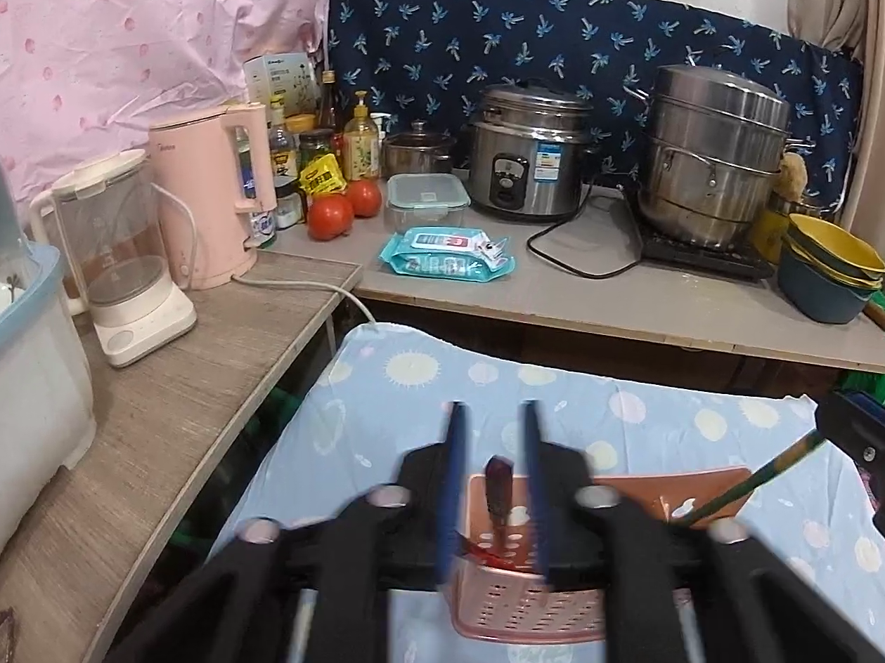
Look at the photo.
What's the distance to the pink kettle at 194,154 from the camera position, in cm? About 43.6 centimetres.
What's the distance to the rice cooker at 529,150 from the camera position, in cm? About 77.3 centimetres.
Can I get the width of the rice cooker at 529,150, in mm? About 229 millimetres.
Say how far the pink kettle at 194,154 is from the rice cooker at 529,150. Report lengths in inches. About 22.5 inches.
